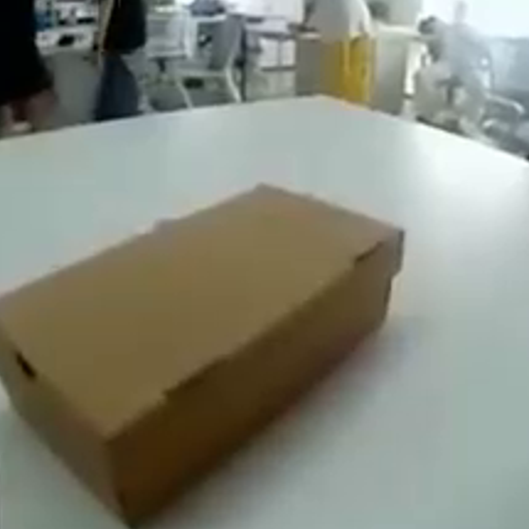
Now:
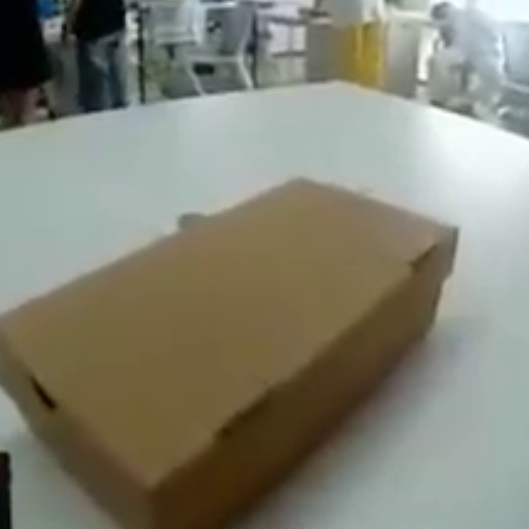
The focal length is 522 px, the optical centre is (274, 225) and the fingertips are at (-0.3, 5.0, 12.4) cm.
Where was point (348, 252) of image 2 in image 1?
[301, 249]
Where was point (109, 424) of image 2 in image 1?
[77, 385]
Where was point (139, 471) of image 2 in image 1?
[98, 422]
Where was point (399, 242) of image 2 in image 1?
[349, 241]
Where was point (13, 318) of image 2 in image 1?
[2, 302]
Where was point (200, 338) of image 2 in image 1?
[161, 318]
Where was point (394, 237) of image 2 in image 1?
[345, 237]
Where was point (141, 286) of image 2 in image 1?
[114, 276]
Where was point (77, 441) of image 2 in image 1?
[50, 403]
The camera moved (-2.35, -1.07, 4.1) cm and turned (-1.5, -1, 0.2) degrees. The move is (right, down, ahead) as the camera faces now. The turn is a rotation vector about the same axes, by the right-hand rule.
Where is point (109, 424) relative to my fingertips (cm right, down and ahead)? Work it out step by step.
Same point in image 1: (77, 385)
Lens distortion: noticeable, but triangulation still works here
Without the rotation = (77, 385) rotated by (1.5, 1, -0.2) degrees = (89, 370)
Parallax in y = 370 - 424 = -54 px
Pixels from centre = 370 - 225 = 145 px
Depth = (focal length * move down - pixels from centre * move ahead) / parallax = (522 * (-1.07) - 145 * 4.1) / (-54) = (-558.54 - 594.5) / (-54) = -1153.04 / (-54) = 21.4 cm
Right of the camera ≈ -7.4 cm
Down from the camera ≈ 8.9 cm
From the fingertips = (right, down, depth) - fingertips = (-7.4, 8.9, 21.4) - (-0.3, 5.0, 12.4) = (-7.1, 3.9, 9.0) cm
Between the fingers? no
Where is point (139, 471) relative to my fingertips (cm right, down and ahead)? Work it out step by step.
Same point in image 1: (98, 422)
Lens distortion: too large to triangulate
Depth by eye ≈ 18.7 cm
Right of the camera ≈ -5.4 cm
Down from the camera ≈ 9.8 cm
From the fingertips = (right, down, depth) - fingertips = (-5.4, 9.8, 18.7) - (-0.3, 5.0, 12.4) = (-5.1, 4.8, 6.3) cm
Between the fingers? no
